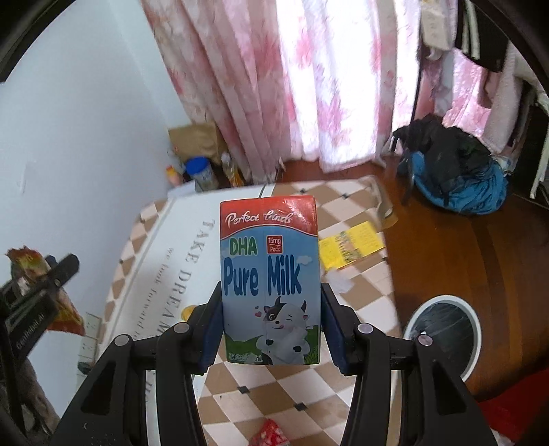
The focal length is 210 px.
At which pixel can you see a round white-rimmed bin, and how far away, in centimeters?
[440,337], 44.6 centimeters

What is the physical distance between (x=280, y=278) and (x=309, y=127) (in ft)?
3.221

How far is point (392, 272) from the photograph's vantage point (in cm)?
70.8

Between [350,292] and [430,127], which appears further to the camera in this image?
[430,127]

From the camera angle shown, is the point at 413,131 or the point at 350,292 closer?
the point at 350,292

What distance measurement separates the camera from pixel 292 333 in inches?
3.81

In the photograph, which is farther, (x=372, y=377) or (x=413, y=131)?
(x=413, y=131)

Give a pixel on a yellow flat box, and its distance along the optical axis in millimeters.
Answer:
(349, 248), 322 millimeters

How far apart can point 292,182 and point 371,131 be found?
1.560ft

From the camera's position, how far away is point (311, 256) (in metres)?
0.105

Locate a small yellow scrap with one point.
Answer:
[187, 312]

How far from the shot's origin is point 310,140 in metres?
0.982

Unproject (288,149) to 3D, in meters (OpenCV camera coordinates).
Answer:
(0.082, -0.435, 1.042)

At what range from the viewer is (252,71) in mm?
622

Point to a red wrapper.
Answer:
(269, 434)

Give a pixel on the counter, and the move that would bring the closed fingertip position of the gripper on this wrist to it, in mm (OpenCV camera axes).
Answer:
[308,391], offset (49, 182, 99)

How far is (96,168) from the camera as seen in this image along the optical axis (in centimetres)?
59.1

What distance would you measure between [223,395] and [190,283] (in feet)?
0.669

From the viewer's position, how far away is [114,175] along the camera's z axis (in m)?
0.687

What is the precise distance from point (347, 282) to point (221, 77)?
2.452 feet

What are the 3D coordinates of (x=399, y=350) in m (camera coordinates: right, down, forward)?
(0.050, 0.046, 0.063)

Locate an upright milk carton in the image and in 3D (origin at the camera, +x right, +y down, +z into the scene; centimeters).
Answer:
(269, 284), at (-0.1, 2.6, 10.2)

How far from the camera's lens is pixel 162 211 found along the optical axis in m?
0.478
